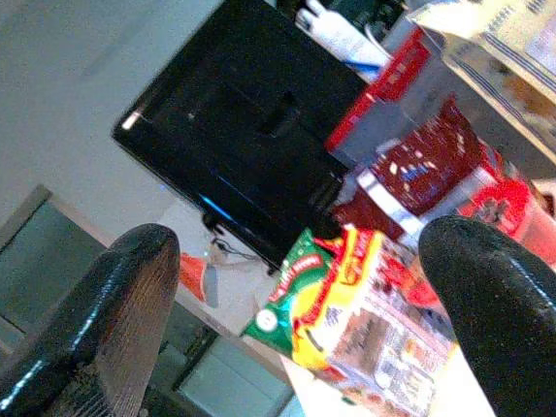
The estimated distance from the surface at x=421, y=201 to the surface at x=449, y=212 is 2.9 cm.
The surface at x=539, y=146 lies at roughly 38.5 cm from the camera.
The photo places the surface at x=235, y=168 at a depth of 52.8 cm.
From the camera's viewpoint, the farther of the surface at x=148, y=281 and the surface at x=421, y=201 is the surface at x=421, y=201.
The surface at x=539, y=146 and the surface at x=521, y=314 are 39.4 cm apart.
